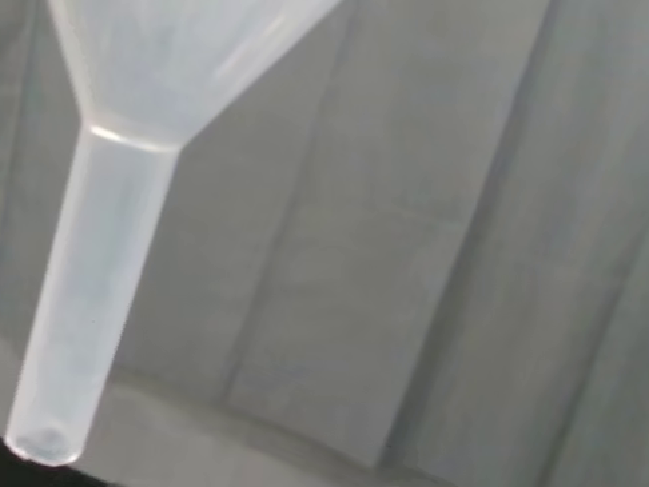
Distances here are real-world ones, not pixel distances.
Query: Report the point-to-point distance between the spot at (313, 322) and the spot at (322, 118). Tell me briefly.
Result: Close to 28.5 centimeters.
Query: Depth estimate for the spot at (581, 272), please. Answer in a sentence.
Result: I'd say 108.3 centimeters.
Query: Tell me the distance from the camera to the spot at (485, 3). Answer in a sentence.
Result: I'd estimate 106.5 centimeters.
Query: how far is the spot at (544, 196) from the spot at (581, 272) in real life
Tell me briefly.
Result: Approximately 11.1 centimeters.
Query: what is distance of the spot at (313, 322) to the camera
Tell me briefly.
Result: Close to 114.6 centimeters.
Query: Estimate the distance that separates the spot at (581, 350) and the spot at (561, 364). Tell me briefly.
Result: Approximately 3.2 centimeters.
